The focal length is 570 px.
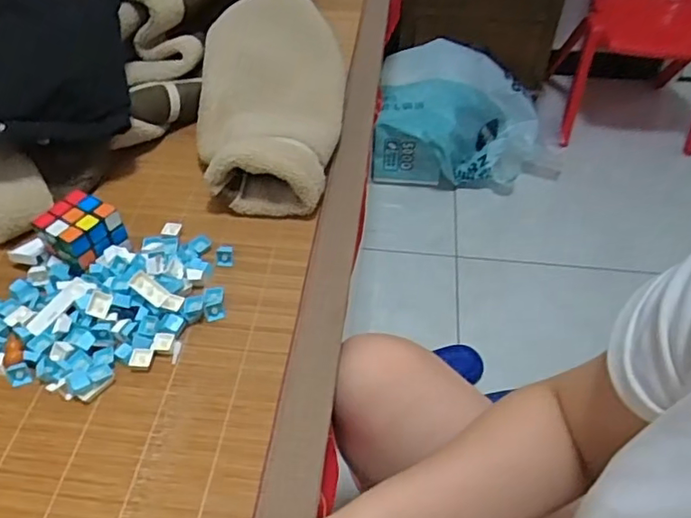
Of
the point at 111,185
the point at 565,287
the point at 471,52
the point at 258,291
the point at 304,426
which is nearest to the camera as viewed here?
the point at 304,426

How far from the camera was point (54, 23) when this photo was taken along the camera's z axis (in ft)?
2.07

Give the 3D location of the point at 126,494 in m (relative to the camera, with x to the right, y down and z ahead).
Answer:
(-0.170, 0.182, 0.444)

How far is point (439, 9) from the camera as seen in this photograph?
1.44m

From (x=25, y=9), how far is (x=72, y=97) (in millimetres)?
98

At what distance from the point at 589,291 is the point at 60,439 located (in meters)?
1.04

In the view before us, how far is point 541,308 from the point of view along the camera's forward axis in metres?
1.16

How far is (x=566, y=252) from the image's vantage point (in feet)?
4.21

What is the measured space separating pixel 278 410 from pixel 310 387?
0.04 metres

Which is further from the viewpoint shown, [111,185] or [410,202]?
[410,202]

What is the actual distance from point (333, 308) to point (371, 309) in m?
0.54

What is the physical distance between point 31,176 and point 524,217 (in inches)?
41.53

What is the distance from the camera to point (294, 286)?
1.935ft

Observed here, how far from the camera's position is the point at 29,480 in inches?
17.84

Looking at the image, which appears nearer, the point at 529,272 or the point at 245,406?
the point at 245,406

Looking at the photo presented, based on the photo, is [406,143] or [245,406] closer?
[245,406]

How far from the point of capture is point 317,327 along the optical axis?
1.841 ft

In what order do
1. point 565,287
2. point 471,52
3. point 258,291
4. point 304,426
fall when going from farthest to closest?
point 471,52 → point 565,287 → point 258,291 → point 304,426

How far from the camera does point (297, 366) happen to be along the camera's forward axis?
52.5 centimetres

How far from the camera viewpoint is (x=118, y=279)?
1.868 ft

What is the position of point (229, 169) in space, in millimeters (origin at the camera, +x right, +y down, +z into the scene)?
(-124, -96, 615)

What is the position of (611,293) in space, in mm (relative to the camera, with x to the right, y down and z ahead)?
(549, 72, 1187)

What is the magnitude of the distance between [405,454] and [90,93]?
520 mm
